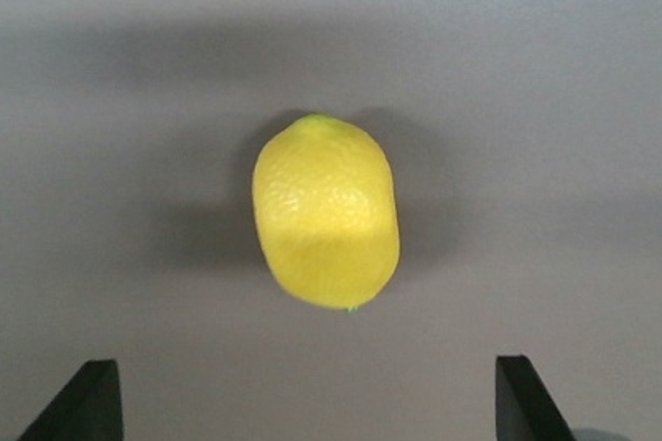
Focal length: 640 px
Sideways move to line up with the lemon at (328, 214), please. [inches]
right 0.1 inches

To aim straight at the lemon at (328, 214), how far up or down in the end effector's frame should the gripper travel?
[A] up 0.8 inches
[B] down 0.8 inches
[A] up 0.8 inches

If the hand keeps moving straight where it points, how far until the fingertips are level with the lemon at (328, 214)?
[A] 1.5 inches
[B] 3.1 inches
[C] 6.3 inches
[B] 3.1 inches

